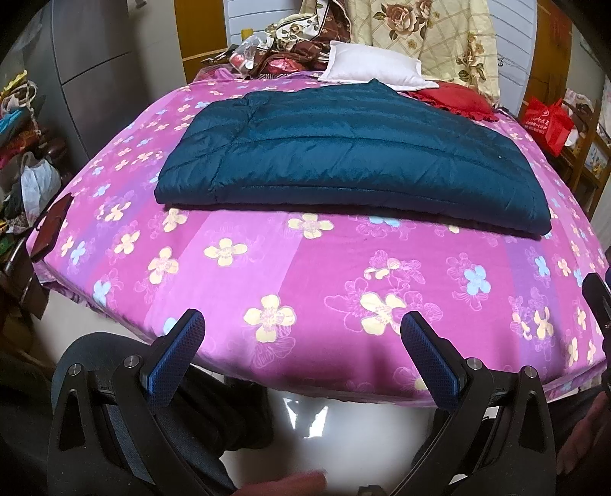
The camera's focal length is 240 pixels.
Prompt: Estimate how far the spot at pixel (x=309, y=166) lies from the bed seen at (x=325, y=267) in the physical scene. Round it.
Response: About 10cm, straight-line.

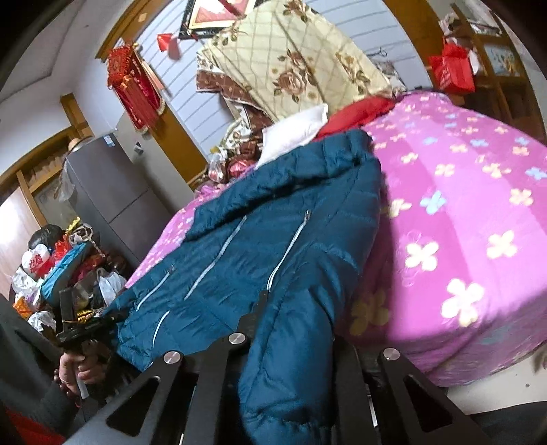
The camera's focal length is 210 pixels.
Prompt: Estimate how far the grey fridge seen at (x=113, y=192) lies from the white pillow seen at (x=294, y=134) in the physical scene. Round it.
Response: About 141cm, straight-line.

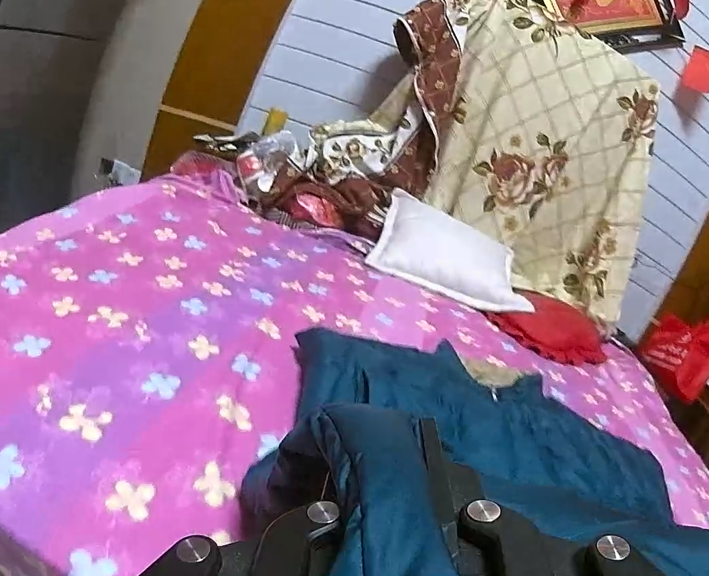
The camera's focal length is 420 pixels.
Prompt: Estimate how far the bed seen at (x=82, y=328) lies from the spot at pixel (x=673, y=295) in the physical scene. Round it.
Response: About 186cm, straight-line.

